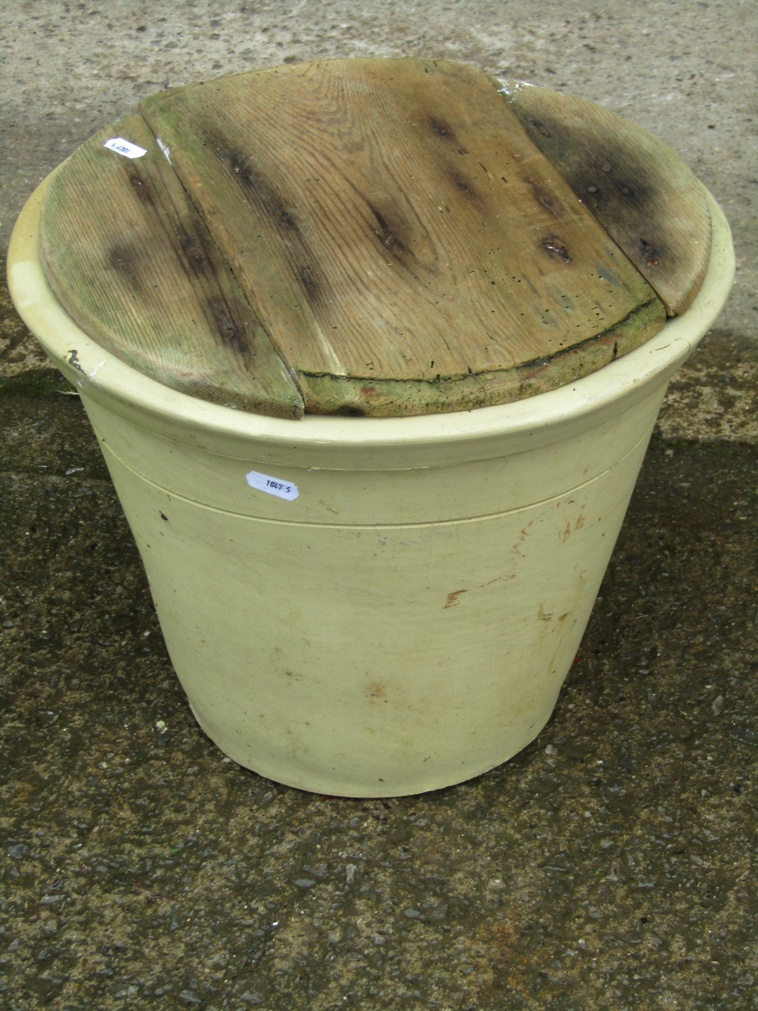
### Distance of the cream glazed pot from the lens? Use centimetres.
101.4 cm

### Distance of the wooden lid from the lens? Use centimetres.
102.5 cm

### Distance of the pot rim from the lens? Use centimetres.
93.0 cm

